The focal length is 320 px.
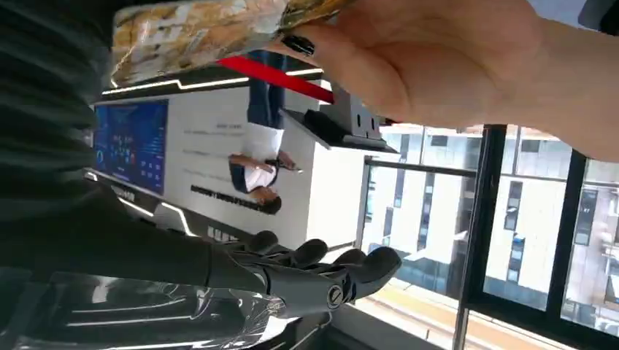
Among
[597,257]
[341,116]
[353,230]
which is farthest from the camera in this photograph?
[353,230]

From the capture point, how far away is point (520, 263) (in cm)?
289.3

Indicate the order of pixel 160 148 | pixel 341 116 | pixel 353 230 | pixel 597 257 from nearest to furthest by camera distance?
pixel 341 116
pixel 597 257
pixel 353 230
pixel 160 148

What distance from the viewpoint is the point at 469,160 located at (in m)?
3.267

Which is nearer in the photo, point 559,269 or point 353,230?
point 559,269

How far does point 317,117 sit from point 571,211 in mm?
2566

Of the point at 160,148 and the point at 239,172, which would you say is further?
the point at 160,148

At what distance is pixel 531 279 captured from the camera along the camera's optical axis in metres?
2.833

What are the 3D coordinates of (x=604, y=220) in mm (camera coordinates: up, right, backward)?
(-349, 2369, -2516)

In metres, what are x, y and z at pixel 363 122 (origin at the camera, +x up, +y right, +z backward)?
(0.215, 0.209, -1.231)

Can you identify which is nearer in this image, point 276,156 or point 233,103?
point 276,156

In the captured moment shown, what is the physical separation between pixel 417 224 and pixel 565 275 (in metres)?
1.384

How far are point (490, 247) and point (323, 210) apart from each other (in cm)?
165.8

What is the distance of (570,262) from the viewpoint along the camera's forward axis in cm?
257.9

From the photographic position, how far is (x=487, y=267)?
3050 millimetres

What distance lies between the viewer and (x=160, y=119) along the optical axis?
4987 millimetres

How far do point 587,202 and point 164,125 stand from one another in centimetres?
520.0

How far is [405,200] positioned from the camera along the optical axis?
3.699m

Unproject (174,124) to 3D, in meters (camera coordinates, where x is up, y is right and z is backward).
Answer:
(0.797, -2.041, -4.727)

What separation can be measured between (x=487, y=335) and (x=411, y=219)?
138.0 centimetres

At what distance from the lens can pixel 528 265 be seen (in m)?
2.851

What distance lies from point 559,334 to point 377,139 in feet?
7.909

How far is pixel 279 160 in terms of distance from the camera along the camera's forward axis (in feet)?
9.057
